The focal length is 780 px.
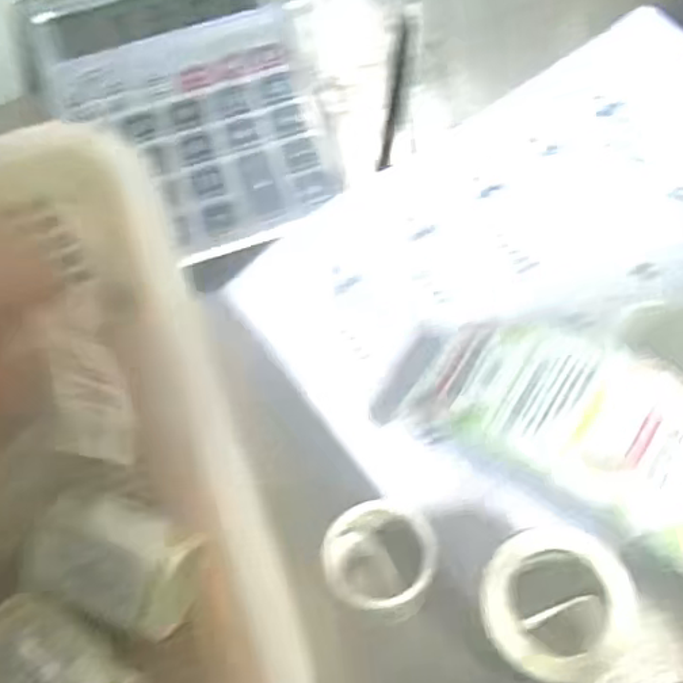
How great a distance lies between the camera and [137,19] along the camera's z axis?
1.393ft

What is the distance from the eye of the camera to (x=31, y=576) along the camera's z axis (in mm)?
294

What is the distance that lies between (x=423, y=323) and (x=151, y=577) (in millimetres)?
162

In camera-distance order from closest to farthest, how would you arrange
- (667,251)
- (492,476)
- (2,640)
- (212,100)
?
(2,640) < (492,476) < (667,251) < (212,100)

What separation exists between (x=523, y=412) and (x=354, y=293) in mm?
126

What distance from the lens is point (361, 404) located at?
13.72 inches

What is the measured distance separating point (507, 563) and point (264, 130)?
0.249 m

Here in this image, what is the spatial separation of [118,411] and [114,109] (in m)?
0.176

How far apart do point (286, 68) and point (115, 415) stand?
0.678ft

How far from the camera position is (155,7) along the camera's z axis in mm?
427

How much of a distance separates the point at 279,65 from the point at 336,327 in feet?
0.488

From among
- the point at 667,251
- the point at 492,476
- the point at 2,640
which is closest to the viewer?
the point at 2,640

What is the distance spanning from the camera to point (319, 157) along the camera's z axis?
396 mm

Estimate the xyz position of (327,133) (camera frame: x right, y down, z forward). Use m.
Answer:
(-0.007, -0.107, 0.403)

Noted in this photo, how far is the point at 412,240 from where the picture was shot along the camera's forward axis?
0.377m

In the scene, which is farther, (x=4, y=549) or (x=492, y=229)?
(x=492, y=229)

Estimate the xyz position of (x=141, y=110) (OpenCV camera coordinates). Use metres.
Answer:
(-0.102, -0.118, 0.408)

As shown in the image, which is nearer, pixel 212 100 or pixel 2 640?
pixel 2 640

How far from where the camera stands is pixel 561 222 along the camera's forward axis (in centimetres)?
38.4

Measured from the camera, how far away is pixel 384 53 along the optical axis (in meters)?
0.432

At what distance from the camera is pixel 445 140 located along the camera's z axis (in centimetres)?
41.4

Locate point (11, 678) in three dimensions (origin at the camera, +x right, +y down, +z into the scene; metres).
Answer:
(-0.114, 0.116, 0.272)

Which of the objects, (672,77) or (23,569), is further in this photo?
(672,77)
